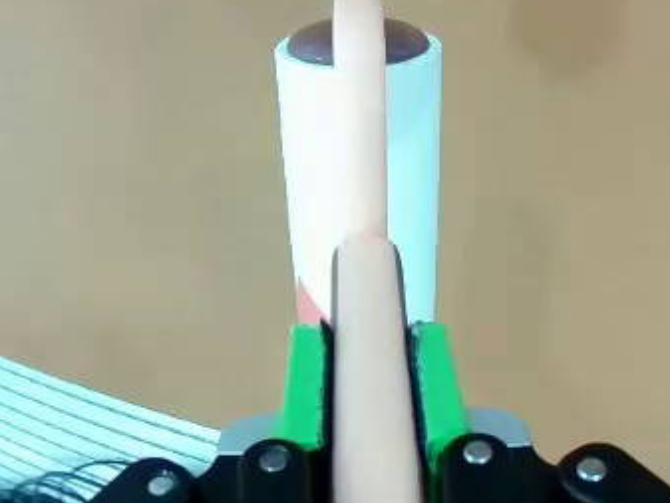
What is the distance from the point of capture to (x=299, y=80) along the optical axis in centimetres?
18.3

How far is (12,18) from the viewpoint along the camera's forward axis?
17.27 inches

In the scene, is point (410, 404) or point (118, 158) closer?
point (410, 404)

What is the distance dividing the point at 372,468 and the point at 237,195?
331mm

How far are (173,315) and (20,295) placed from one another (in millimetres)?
146

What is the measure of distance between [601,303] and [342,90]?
0.925 ft

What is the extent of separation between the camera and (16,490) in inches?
30.03

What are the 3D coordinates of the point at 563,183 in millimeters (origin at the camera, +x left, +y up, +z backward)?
(-123, 36, -374)

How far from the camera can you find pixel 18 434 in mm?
746

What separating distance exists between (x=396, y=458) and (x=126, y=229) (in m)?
0.389

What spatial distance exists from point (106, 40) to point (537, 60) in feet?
0.855

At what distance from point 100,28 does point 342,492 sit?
0.380m

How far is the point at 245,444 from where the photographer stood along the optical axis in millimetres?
128

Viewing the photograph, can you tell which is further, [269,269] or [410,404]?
[269,269]

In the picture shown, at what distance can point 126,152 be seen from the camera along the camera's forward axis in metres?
0.451

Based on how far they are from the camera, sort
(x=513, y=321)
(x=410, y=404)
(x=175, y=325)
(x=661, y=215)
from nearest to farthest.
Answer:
(x=410, y=404)
(x=661, y=215)
(x=513, y=321)
(x=175, y=325)

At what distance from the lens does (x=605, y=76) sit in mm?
343

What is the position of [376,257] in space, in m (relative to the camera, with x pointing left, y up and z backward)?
(-0.010, -0.001, -0.169)

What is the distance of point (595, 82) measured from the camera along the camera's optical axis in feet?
1.135

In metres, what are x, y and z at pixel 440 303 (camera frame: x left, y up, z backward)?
(-0.063, -0.031, -0.427)

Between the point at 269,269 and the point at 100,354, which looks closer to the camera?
the point at 269,269

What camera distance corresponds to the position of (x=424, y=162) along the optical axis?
0.637ft

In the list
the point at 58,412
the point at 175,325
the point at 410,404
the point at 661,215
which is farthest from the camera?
the point at 58,412
